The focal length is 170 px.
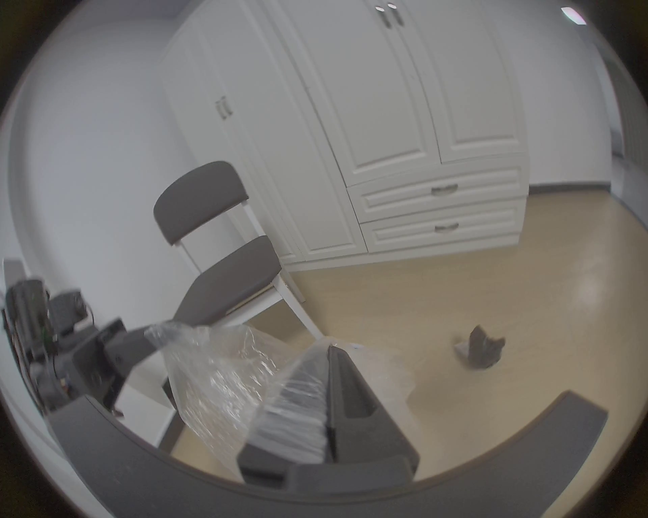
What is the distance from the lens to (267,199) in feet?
2.924

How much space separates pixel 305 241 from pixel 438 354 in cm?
82.6

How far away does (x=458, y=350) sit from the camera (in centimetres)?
43.1

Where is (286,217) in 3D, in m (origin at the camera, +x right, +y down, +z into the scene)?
(-0.207, -0.230, 0.928)

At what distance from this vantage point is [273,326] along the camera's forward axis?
2.844ft

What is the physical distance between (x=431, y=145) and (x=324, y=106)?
1.398 feet

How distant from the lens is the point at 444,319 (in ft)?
1.775

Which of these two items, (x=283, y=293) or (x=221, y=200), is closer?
(x=283, y=293)

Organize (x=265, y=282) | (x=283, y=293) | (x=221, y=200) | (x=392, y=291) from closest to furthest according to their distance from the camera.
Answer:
(x=265, y=282) → (x=283, y=293) → (x=221, y=200) → (x=392, y=291)

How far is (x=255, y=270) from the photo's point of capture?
438mm

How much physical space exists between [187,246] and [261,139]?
2.720ft

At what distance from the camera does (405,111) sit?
46.8 centimetres

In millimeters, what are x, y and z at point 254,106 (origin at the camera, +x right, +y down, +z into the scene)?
(-304, -668, 581)

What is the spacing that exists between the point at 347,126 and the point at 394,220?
0.443 metres

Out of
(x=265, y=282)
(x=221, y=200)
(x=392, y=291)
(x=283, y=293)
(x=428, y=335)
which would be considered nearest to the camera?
(x=265, y=282)

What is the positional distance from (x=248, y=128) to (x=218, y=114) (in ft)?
0.689

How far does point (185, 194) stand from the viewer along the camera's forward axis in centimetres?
53.6

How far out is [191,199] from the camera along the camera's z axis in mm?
550

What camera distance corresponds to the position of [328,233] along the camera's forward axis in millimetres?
919

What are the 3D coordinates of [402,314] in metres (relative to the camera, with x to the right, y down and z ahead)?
(0.307, 0.216, 0.644)

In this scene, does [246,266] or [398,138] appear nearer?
[246,266]

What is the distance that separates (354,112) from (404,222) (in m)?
0.503
